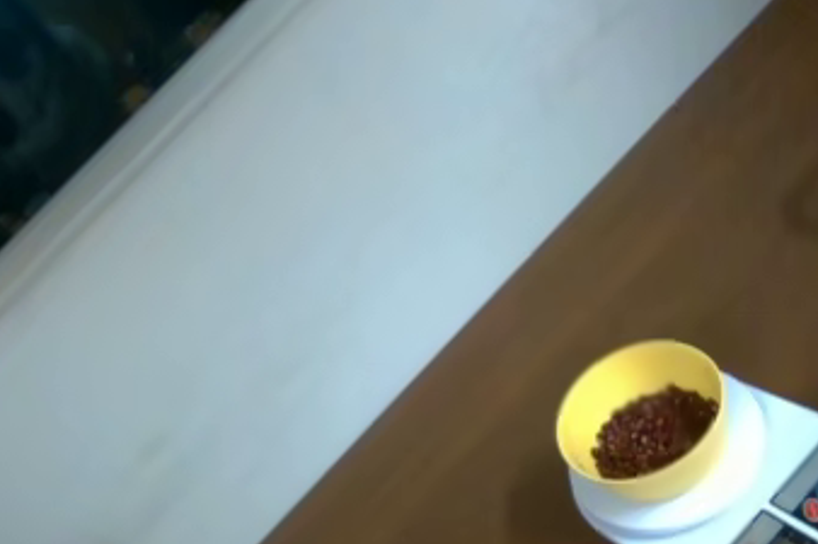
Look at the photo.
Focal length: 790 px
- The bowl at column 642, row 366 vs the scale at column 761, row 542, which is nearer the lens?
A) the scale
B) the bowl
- A
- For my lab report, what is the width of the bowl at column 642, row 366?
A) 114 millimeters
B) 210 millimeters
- A
